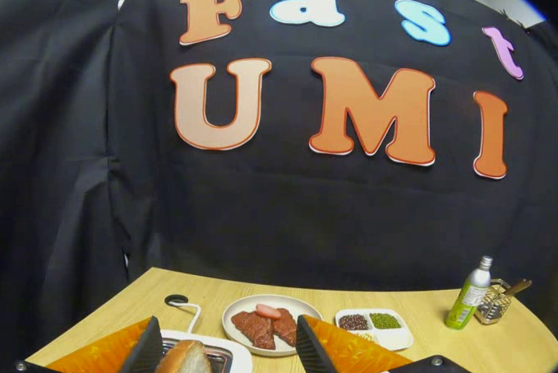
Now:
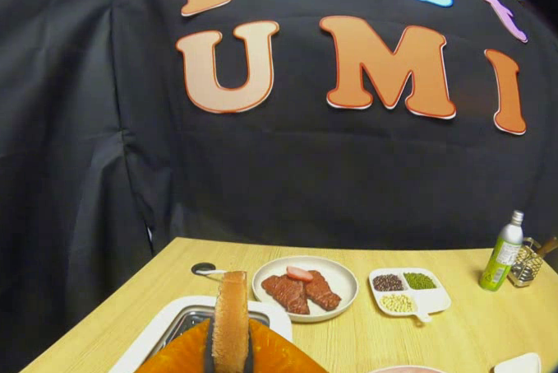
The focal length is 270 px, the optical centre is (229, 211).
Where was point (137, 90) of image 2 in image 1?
[128, 117]
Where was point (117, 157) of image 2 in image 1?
[100, 182]
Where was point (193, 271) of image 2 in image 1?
[166, 301]
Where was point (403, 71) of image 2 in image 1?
[388, 116]
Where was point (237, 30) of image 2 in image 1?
[231, 66]
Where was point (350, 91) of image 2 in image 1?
[333, 137]
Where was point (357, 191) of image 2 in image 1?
[330, 232]
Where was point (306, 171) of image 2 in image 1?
[283, 211]
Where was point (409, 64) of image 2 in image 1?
[394, 110]
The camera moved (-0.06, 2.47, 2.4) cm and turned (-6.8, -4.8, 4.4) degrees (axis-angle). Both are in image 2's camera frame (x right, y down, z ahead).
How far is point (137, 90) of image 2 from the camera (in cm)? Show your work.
Same point in image 1: (128, 117)
Lens distortion: too large to triangulate
Depth by eye ≈ 81.7 cm
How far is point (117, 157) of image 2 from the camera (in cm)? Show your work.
Same point in image 1: (100, 182)
Lens distortion: too large to triangulate
Depth by eye ≈ 84.7 cm
